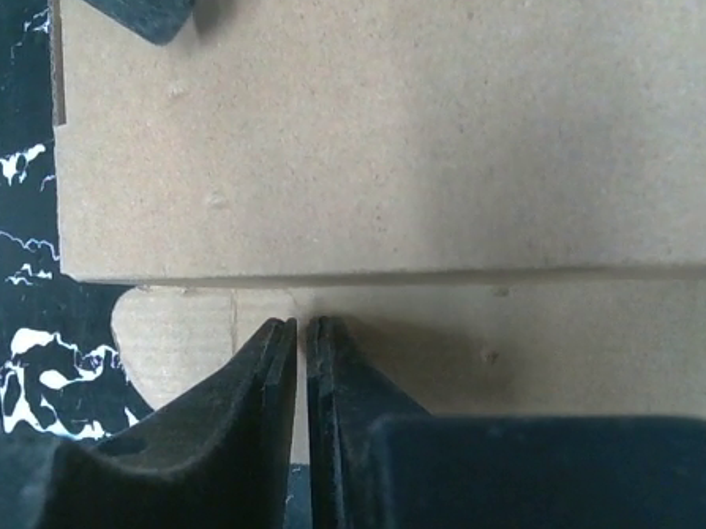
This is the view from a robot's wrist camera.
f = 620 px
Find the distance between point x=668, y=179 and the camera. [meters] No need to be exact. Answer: Point x=668, y=179 sits about 0.08 m away.
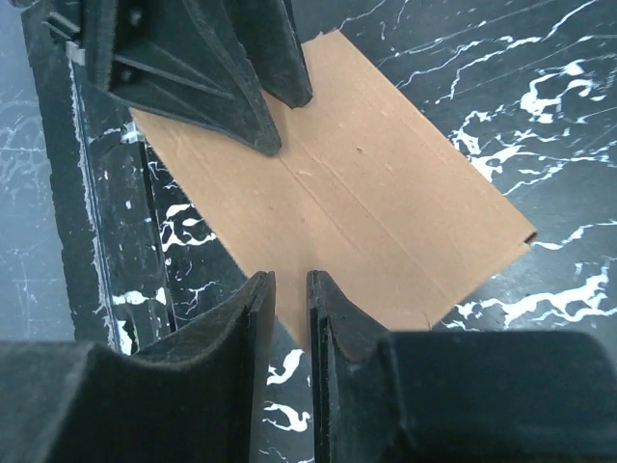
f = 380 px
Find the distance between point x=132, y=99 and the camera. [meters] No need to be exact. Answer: Point x=132, y=99 sits about 0.16 m away.
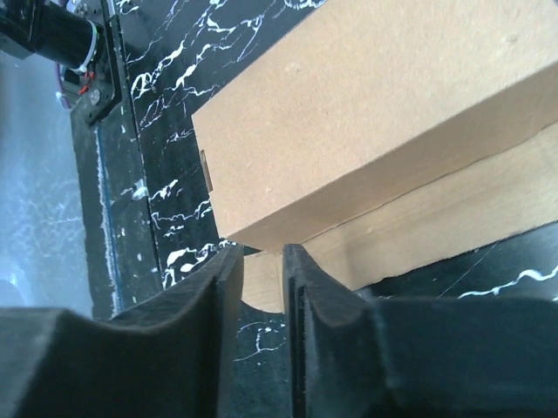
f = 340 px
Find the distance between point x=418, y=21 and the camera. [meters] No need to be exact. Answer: Point x=418, y=21 sits about 0.15 m away.
